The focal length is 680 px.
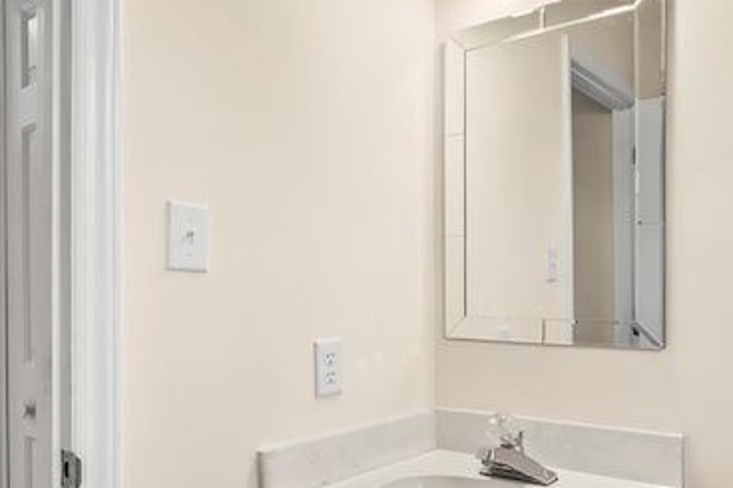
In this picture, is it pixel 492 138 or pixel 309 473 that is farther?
pixel 492 138

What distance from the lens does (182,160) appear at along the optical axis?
111cm

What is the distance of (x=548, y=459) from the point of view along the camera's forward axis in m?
1.43

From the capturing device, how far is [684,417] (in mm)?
1282

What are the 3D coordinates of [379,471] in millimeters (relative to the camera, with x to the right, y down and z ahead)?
(27, 479, 1406)

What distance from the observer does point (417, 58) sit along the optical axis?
1636 mm

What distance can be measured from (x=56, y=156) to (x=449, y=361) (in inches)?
38.4

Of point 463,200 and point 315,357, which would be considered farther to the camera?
point 463,200

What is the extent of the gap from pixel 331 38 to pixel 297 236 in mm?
416

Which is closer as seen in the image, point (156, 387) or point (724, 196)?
point (156, 387)

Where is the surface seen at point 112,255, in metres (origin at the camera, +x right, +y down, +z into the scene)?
(-0.37, 0.02, 0.99)

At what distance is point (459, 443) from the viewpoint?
1.58 m

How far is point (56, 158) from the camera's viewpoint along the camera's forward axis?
104 cm

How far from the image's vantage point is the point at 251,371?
3.90ft

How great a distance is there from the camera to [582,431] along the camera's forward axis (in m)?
1.39

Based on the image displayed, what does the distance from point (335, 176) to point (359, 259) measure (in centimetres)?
18

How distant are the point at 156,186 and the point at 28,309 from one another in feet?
2.77

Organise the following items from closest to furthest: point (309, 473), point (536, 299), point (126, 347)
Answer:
point (126, 347)
point (309, 473)
point (536, 299)

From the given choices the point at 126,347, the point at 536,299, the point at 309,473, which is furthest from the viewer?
the point at 536,299

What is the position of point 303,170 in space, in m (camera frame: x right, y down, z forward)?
(-0.12, -0.14, 1.32)

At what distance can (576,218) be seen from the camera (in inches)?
56.8

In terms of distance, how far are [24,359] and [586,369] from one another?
1.34 metres

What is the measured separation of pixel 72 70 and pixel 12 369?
103cm
